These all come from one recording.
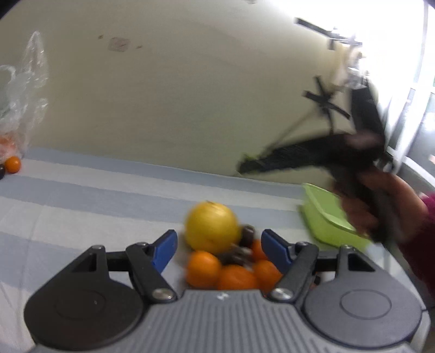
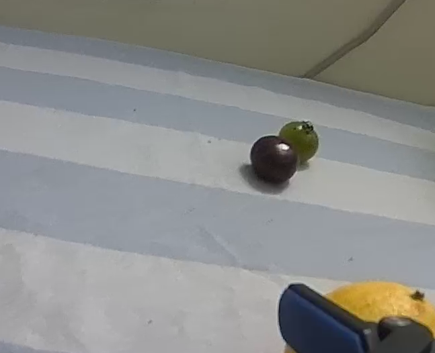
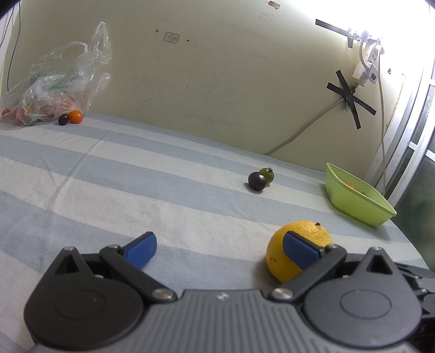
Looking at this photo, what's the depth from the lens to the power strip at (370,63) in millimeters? 351 mm.
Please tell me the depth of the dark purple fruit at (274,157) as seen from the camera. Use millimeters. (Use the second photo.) 294 mm.
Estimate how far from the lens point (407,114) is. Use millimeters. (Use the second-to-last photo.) 507 mm.
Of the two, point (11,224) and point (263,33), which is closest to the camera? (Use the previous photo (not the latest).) Point (11,224).
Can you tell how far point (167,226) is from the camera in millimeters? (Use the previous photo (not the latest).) 242 mm.
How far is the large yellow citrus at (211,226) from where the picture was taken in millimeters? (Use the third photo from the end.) 207 mm.
